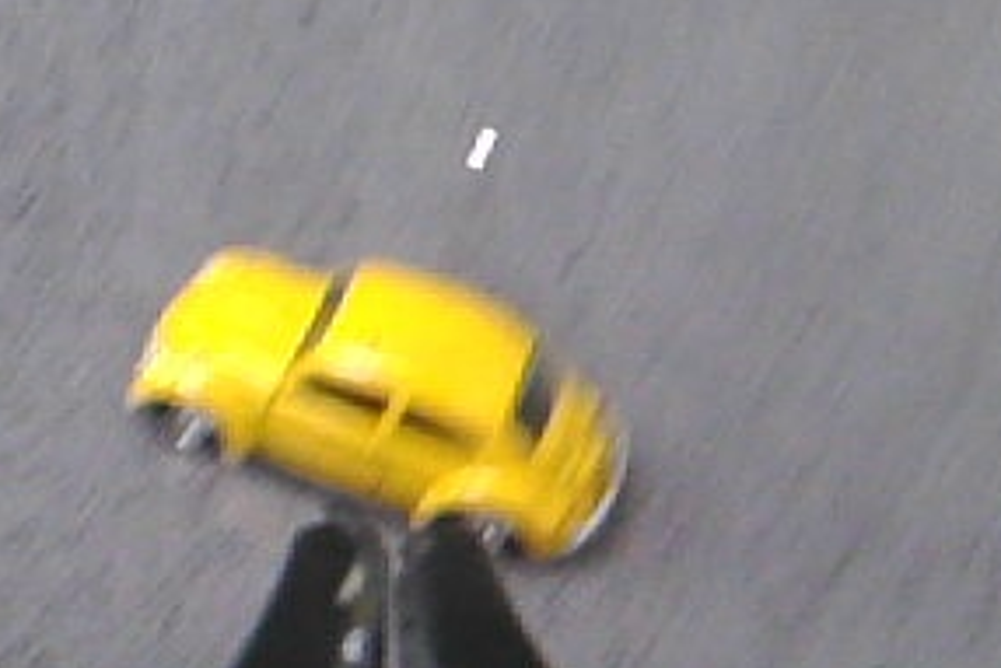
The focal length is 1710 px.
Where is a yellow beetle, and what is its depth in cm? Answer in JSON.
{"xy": [376, 379], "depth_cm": 36.2}
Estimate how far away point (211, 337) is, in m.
0.376
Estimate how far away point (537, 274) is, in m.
0.449
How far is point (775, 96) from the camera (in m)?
0.529
